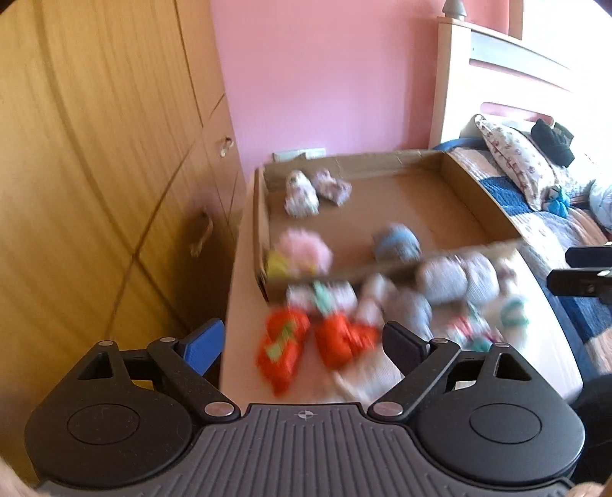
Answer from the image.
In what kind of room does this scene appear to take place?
A bedroom with a pink wall
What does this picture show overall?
A black gripper is in front of a white surface holding an open cardboard box and many small rolled-up fabric bundles, with a bed and wooden cabinet doors nearby.
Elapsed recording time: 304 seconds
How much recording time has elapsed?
304 seconds
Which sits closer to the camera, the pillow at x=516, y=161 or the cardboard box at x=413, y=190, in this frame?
the cardboard box
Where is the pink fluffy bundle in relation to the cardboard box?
The pink fluffy bundle is inside the cardboard box, near its front left corner.
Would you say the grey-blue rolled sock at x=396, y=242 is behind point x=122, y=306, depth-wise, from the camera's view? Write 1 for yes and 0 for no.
1
